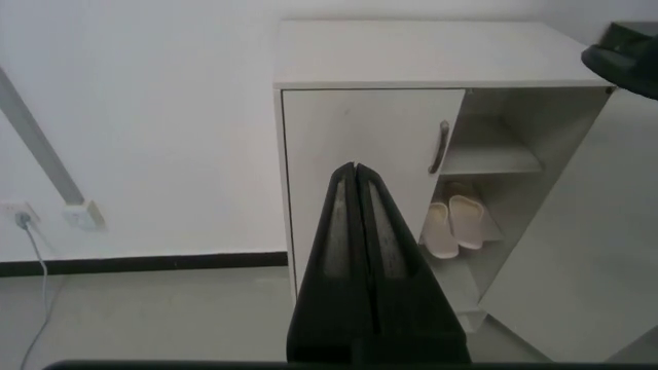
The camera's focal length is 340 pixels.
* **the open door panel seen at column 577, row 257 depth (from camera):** 70.5 cm
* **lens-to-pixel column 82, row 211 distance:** 96.8 cm
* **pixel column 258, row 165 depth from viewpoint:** 93.4 cm
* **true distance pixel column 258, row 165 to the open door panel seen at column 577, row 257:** 78.3 cm
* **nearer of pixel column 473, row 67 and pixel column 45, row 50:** pixel column 473, row 67
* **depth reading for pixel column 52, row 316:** 109.0 cm
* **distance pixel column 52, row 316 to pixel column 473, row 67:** 139.2 cm
